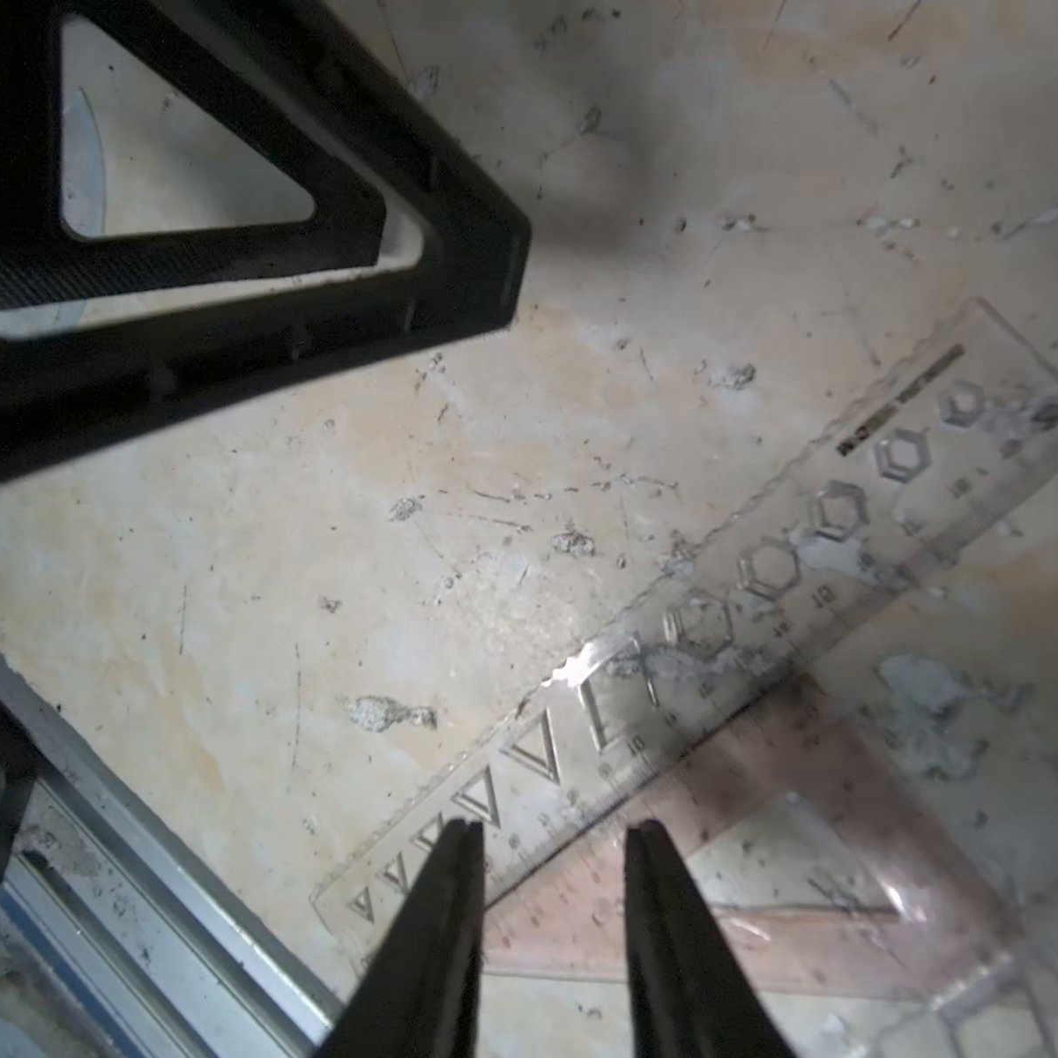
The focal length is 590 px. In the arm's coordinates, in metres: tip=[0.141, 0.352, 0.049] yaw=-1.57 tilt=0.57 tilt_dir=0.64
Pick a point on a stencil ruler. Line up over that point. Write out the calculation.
Stencil ruler: at (972, 420)
Going straight down, the gripper lands at: (614, 752)
Offset right in the picture ≈ 0.067 m
Offset up in the picture ≈ 0.067 m
Picture right, in the arm's axes = (cos(yaw), sin(yaw)) = (cos(-1.57), sin(-1.57)) = (0.001, -1.000)
Picture up, in the arm's axes = (-sin(yaw), cos(yaw)) = (1.000, 0.001)
Move = offset right · picture right + offset up · picture up = 0.067 · (0.001, -1.000) + 0.067 · (1.000, 0.001) = (0.067, -0.067) m
Goal = tip + move = (0.141, 0.352) + (0.067, -0.067) = (0.208, 0.285) m
Distance to move = √(0.067² + (-0.067)²) = 0.095 m
Lined up before the move (within 0.02 m)? 0.095 ≥ 0.02, so no
